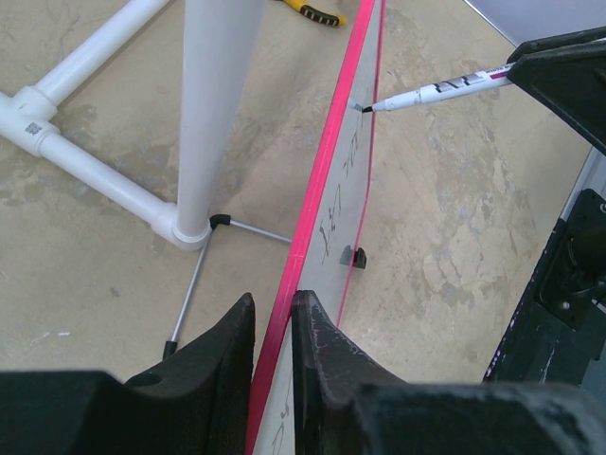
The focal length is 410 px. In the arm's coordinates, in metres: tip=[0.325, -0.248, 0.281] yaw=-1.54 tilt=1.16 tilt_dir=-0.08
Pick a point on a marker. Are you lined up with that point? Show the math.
Marker: pixel (486, 80)
Going straight down, the gripper lands at: (279, 297)
Offset right in the image ≈ 0.108 m
Offset up in the image ≈ 0.117 m
Image right, in the arm's axes = (cos(yaw), sin(yaw)) = (cos(-1.54), sin(-1.54)) = (0.031, -1.000)
Image up, in the arm's axes = (-sin(yaw), cos(yaw)) = (1.000, 0.031)
Move = offset right · image right + offset up · image up = 0.108 · (0.031, -1.000) + 0.117 · (1.000, 0.031) = (0.120, -0.104) m
New position = tip + move = (0.325, -0.248) + (0.120, -0.104) = (0.445, -0.352) m
Length of the move = √(0.120² + (-0.104)²) = 0.159 m
Lined up (within 0.02 m)? 0.159 ≥ 0.02, so no
